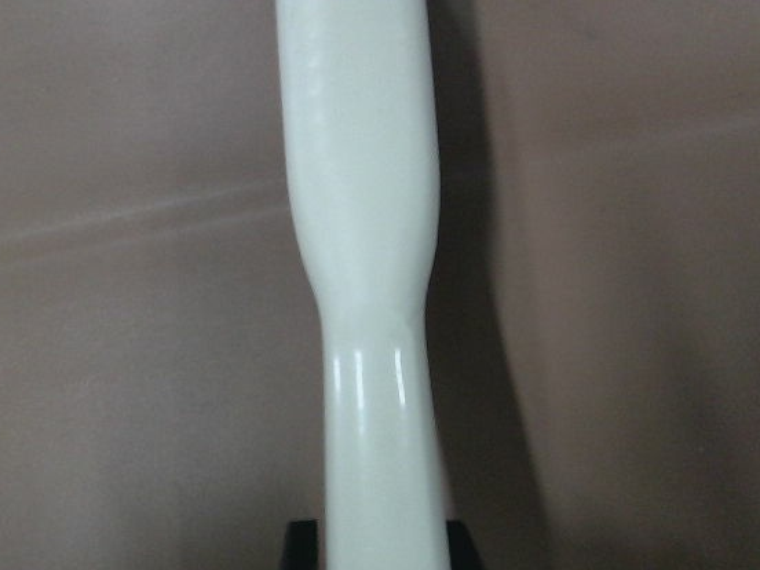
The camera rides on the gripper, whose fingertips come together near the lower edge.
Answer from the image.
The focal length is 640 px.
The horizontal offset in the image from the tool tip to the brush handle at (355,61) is 0.7 centimeters left.
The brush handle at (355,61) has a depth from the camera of 16.0 centimeters.
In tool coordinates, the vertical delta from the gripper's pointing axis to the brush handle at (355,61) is 12.4 centimeters up.
